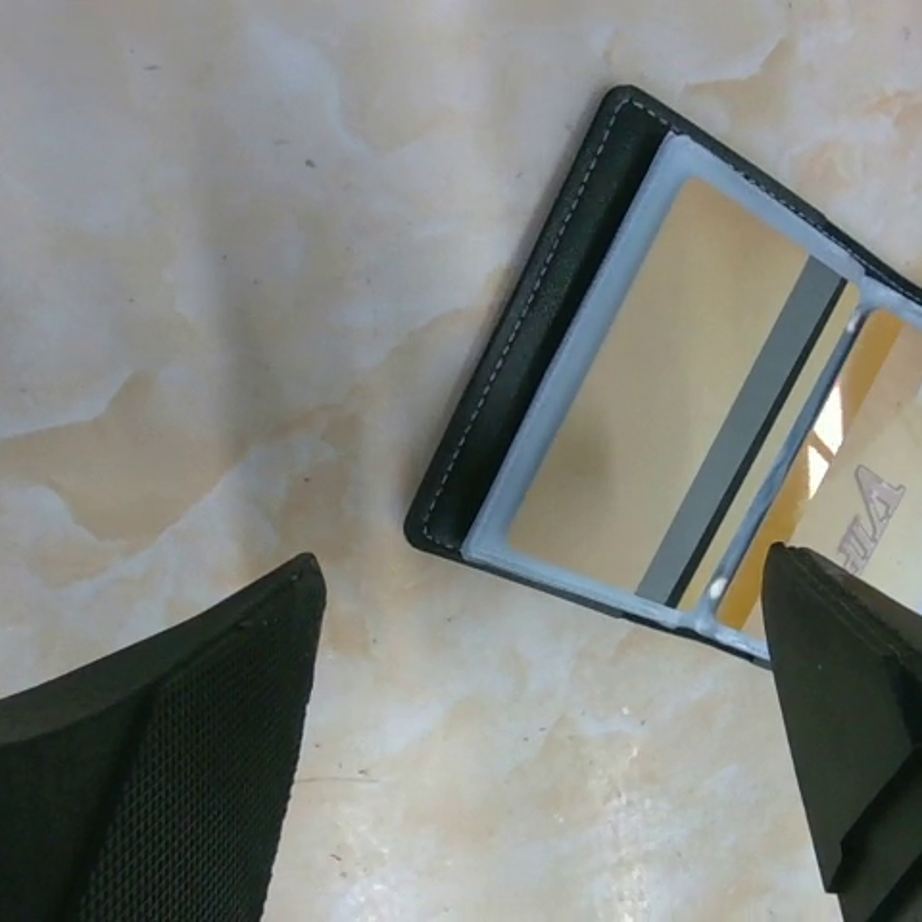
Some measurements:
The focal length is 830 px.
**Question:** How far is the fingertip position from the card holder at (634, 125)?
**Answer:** 9.1 cm

